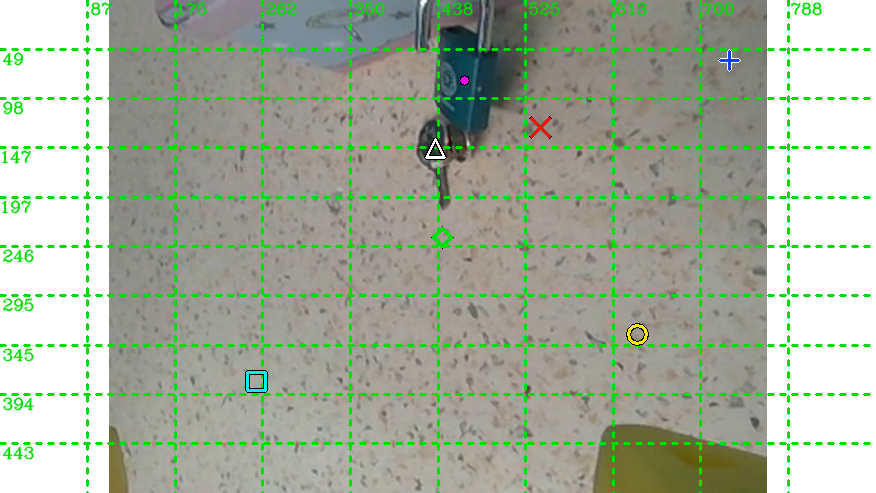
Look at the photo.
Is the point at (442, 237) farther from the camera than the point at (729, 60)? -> Yes.
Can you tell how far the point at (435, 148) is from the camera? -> 0.233 m.
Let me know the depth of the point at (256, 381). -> 0.288 m.
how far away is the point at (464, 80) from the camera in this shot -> 0.205 m.
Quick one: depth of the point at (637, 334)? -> 0.196 m.
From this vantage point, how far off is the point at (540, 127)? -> 0.216 m.
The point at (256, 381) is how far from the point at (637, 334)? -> 0.160 m.
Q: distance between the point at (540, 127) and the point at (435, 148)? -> 0.036 m.
